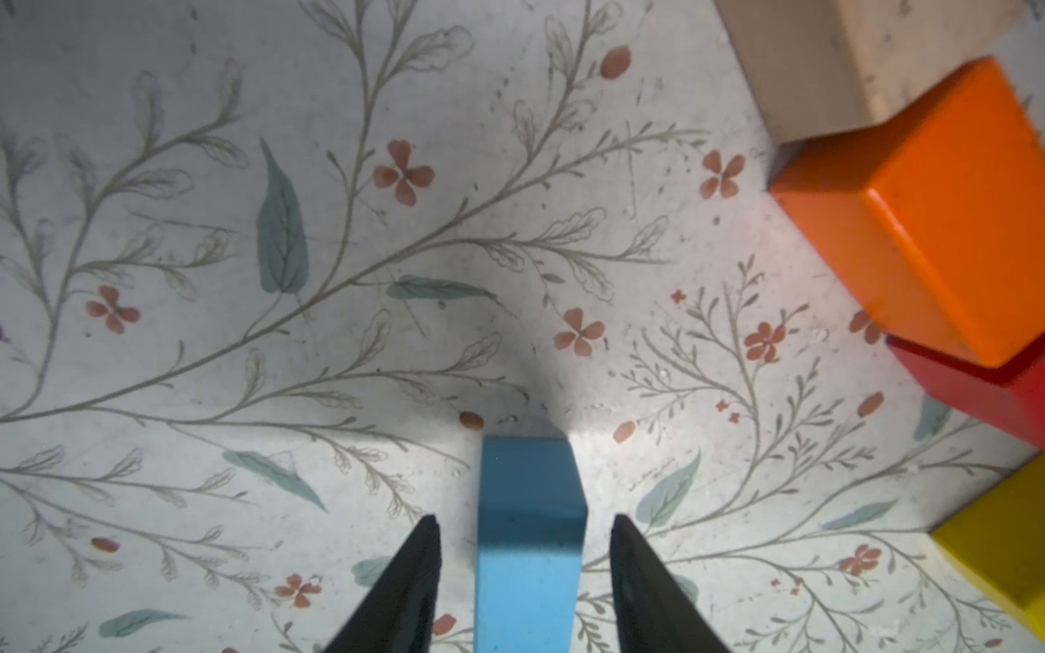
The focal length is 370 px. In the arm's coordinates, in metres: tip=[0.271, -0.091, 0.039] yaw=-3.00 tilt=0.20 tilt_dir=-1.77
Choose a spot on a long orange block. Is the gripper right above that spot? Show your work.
Long orange block: pixel (912, 198)
Spot straight below the gripper: (522, 532)
Gap right in the picture ≈ 0.079 m
Gap up in the picture ≈ 0.077 m
Picture right, in the arm's axes = (cos(yaw), sin(yaw)) = (cos(-3.00), sin(-3.00)) = (-0.990, -0.141)
Picture up, in the arm's axes = (-sin(yaw), cos(yaw)) = (0.141, -0.990)
Move = gap right * picture right + gap up * picture up = 0.079 * (-0.990, -0.141) + 0.077 * (0.141, -0.990) = (-0.067, -0.087) m
Target = tip + move = (0.271, -0.091) + (-0.067, -0.087) = (0.204, -0.178) m
Distance to move = sqrt((-0.067)^2 + (-0.087)^2) = 0.110 m
Lined up (within 0.02 m)? 0.110 >= 0.02, so no
